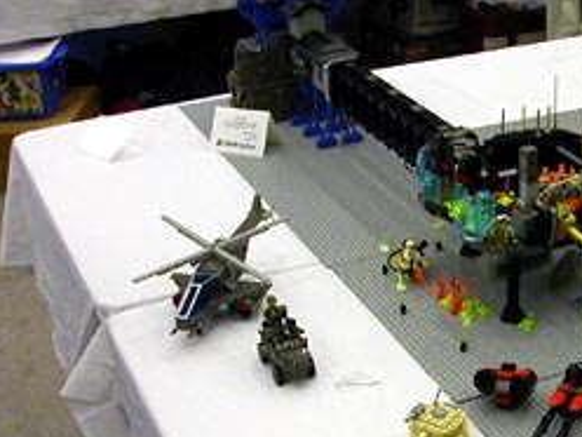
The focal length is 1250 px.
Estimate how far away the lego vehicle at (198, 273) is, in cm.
161.4
